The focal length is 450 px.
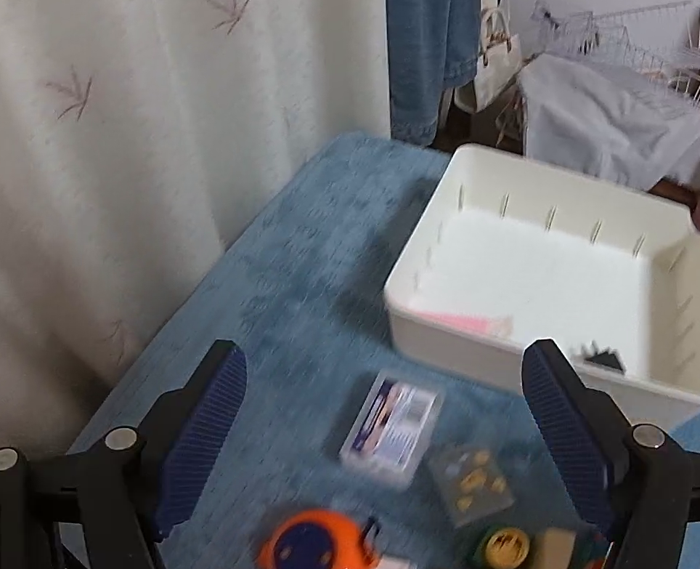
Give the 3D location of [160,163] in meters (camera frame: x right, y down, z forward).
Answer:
(-0.185, -0.112, 0.394)

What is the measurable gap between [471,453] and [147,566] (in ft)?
1.02

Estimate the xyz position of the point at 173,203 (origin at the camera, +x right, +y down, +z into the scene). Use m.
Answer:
(-0.183, -0.079, 0.429)

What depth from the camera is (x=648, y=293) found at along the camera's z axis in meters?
0.43

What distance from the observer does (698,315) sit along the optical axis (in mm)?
352

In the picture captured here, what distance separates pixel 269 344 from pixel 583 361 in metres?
0.30

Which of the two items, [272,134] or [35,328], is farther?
[272,134]

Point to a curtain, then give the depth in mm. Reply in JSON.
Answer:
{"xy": [51, 33], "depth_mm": 248}

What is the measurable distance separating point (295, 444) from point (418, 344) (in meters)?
0.14

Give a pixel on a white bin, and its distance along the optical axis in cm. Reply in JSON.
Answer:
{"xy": [550, 277], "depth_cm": 45.9}

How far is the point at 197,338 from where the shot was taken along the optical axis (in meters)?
0.43

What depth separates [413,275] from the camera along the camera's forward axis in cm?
42.4

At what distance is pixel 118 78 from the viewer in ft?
1.02

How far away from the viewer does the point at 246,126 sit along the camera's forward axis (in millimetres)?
497

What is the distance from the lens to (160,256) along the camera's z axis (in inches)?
17.51

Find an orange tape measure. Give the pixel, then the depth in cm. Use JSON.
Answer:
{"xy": [317, 551], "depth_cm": 26.3}

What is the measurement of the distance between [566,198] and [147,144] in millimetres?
449

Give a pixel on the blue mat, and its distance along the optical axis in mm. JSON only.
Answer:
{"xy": [291, 252], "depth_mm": 503}

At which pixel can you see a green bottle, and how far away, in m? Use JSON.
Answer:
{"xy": [502, 547], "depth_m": 0.261}

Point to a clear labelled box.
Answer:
[390, 419]

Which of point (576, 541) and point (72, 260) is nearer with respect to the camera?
point (576, 541)

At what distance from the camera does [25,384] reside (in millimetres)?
351

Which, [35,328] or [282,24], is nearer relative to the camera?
[35,328]
